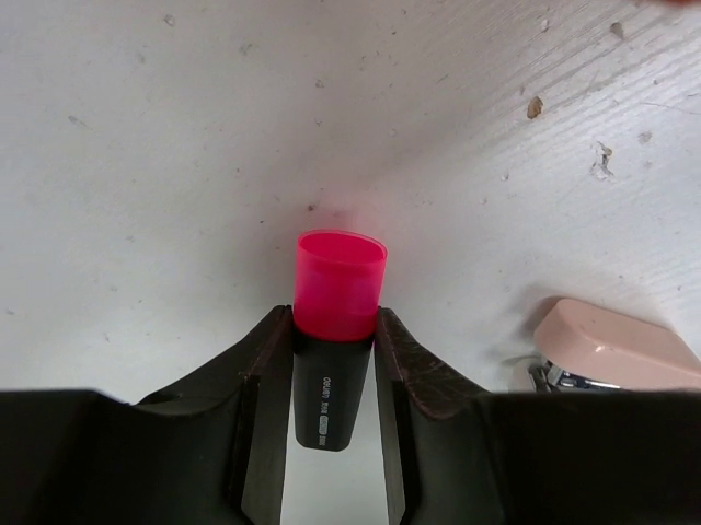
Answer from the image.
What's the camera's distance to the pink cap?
12.0 centimeters.

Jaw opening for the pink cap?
2.5 centimeters.

